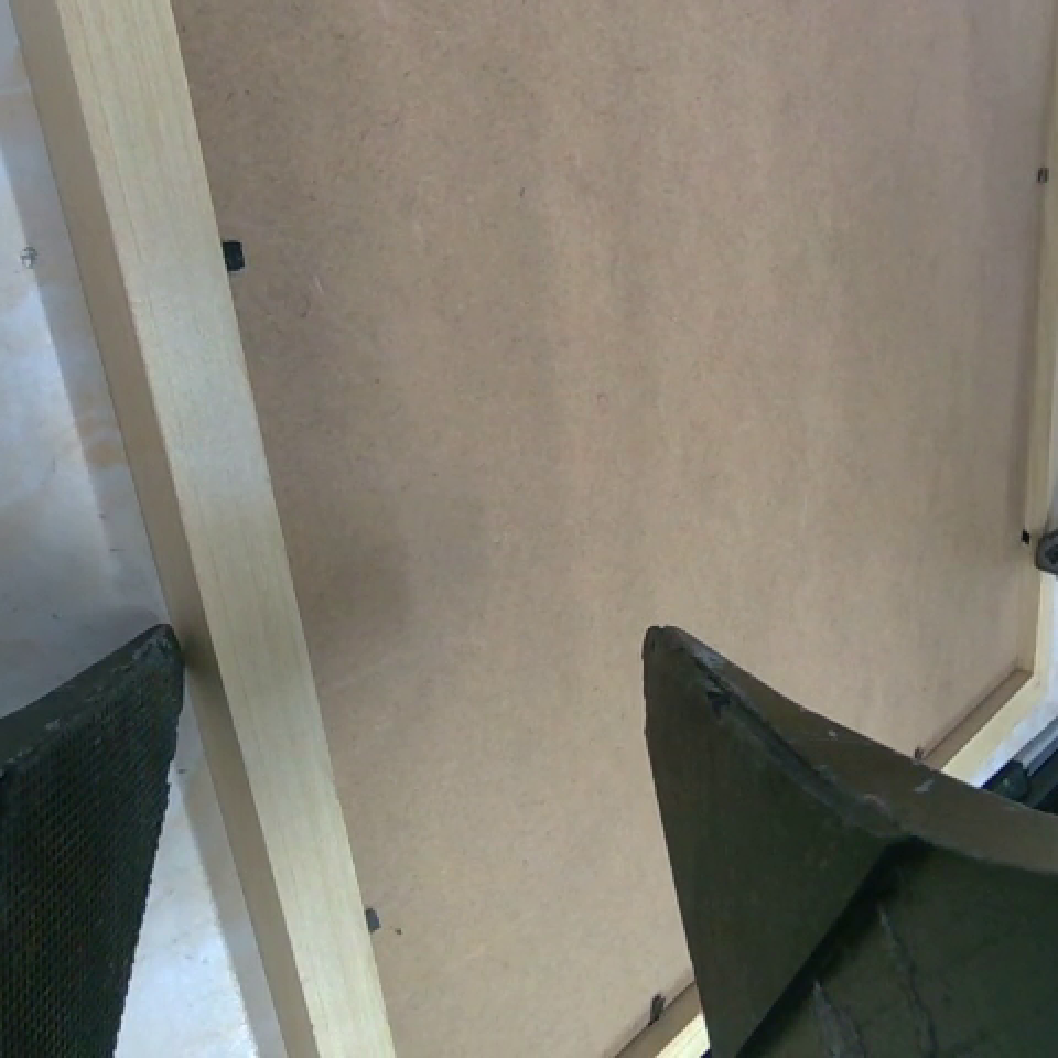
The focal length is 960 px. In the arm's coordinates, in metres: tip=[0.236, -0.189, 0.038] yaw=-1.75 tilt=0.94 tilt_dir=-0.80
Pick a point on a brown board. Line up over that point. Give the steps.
Brown board: pixel (633, 230)
Going straight down, the gripper lands at: (337, 625)
Gap right in the picture ≈ 0.071 m
Gap up in the picture ≈ 0.073 m
Picture right, in the arm's axes = (cos(yaw), sin(yaw)) = (cos(-1.75), sin(-1.75)) = (-0.178, -0.984)
Picture up, in the arm's axes = (-sin(yaw), cos(yaw)) = (0.984, -0.178)
Move = gap right × picture right + gap up × picture up = 0.071 × (-0.178, -0.984) + 0.073 × (0.984, -0.178) = (0.059, -0.083) m
Goal = tip + move = (0.236, -0.189) + (0.059, -0.083) = (0.295, -0.272) m
Distance to move = √(0.059² + (-0.083)²) = 0.102 m
Lined up before moving (within 0.02 m)? 0.102 ≥ 0.02, so no
